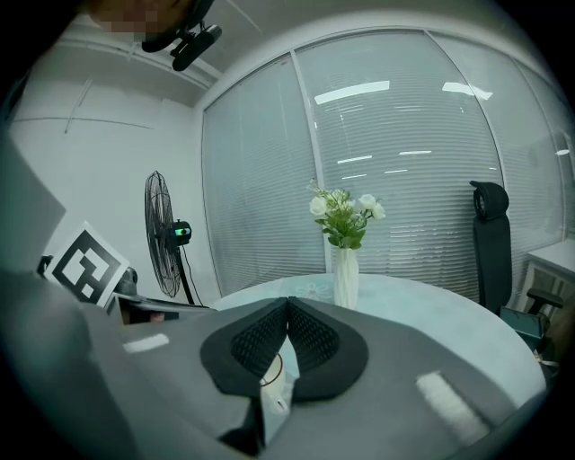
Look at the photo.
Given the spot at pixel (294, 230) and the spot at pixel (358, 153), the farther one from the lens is the spot at pixel (294, 230).
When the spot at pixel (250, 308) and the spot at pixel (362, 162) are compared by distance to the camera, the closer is the spot at pixel (250, 308).
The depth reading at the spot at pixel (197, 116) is 112 cm.
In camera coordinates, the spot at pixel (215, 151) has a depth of 103 cm.
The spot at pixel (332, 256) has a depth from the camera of 69 cm.
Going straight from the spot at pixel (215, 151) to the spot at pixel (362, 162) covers 117 cm.
